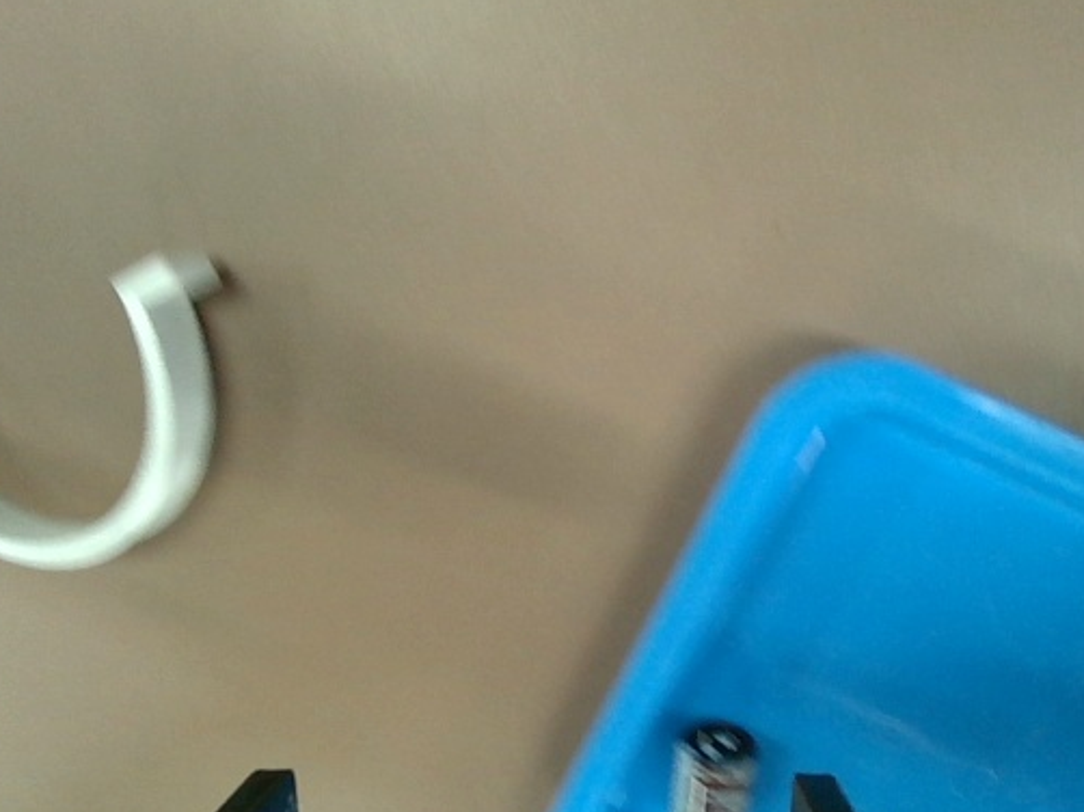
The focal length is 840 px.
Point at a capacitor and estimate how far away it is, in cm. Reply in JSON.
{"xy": [713, 791], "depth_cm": 30.6}
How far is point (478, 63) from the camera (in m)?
0.27
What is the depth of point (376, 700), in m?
0.36
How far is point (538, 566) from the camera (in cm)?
32.4
